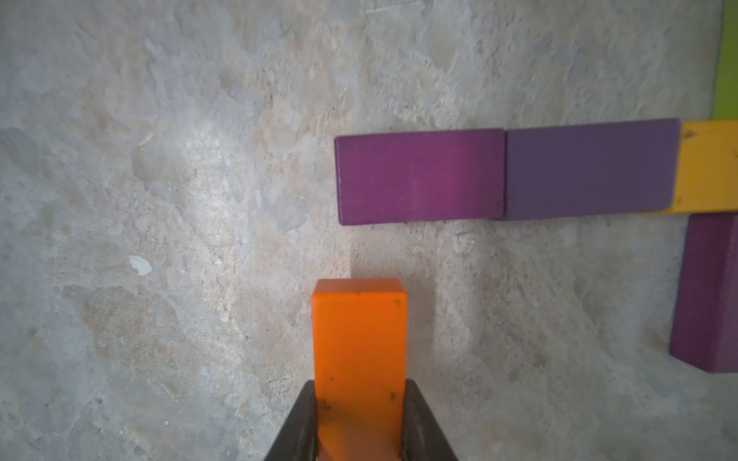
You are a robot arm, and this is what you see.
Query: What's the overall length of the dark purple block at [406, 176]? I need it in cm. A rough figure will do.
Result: 6
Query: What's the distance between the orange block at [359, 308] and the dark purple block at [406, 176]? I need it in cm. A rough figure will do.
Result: 5
